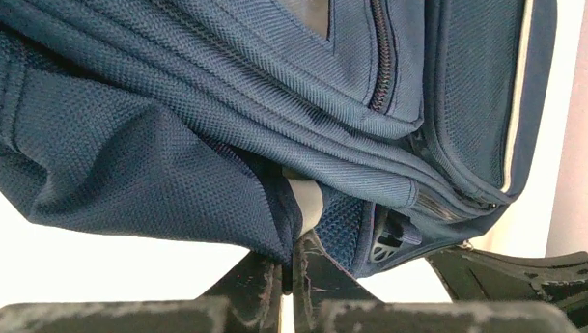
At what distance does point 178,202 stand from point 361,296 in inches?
1.73

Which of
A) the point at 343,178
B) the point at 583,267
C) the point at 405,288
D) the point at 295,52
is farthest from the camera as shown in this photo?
the point at 405,288

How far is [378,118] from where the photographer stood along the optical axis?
0.458 feet

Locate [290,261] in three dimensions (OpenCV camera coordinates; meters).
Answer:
(-0.001, 0.024, 0.103)

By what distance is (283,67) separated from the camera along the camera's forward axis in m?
0.105

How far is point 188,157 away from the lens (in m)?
0.093

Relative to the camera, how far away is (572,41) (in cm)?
66.2

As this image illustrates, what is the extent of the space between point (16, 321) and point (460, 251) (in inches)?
13.86

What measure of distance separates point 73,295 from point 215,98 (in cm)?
16.1

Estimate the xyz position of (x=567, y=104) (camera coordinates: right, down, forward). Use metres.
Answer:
(0.459, -0.104, 0.686)

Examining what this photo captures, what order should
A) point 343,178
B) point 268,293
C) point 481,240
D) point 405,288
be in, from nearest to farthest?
point 268,293 < point 343,178 < point 405,288 < point 481,240

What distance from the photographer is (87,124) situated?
3.27 inches

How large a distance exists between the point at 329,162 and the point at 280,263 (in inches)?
1.71

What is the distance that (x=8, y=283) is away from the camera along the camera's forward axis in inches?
7.23

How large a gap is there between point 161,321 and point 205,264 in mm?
226

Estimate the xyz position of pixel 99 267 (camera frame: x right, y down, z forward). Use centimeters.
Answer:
(-10.0, 5.2, 21.1)

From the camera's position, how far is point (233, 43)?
9.6 centimetres

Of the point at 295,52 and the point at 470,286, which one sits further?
the point at 470,286

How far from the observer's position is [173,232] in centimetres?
9.2

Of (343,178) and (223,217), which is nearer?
(223,217)

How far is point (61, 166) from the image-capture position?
0.270ft

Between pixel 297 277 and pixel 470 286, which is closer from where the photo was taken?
pixel 297 277
